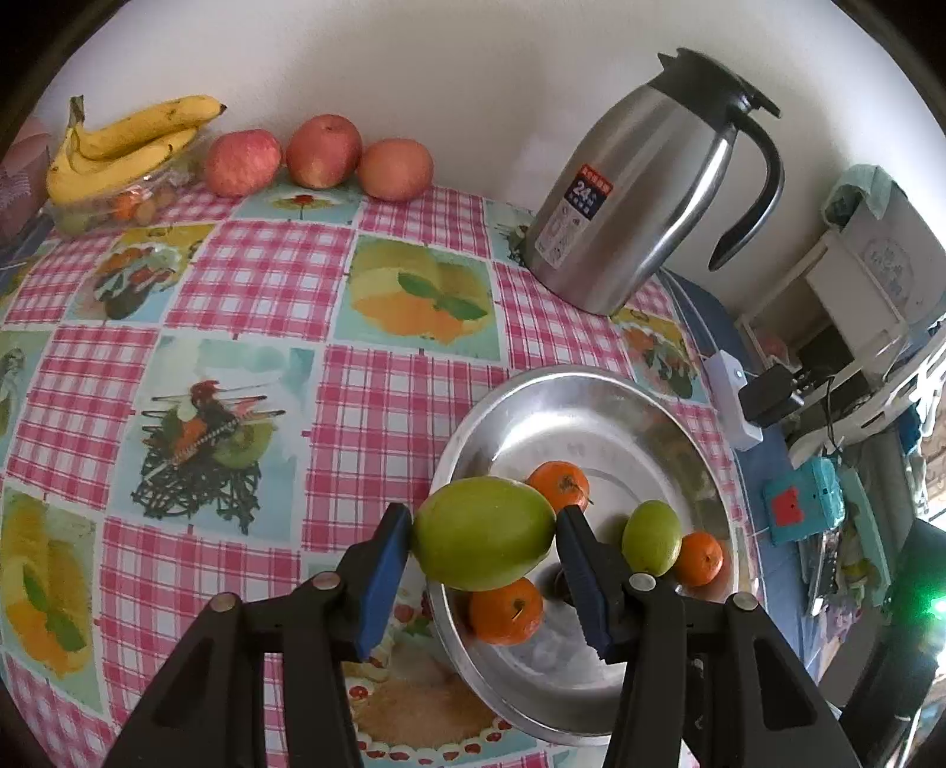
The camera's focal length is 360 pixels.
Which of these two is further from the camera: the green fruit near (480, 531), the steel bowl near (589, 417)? steel bowl
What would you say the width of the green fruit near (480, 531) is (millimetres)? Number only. 44
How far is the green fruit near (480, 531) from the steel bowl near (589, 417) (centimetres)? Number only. 16.8
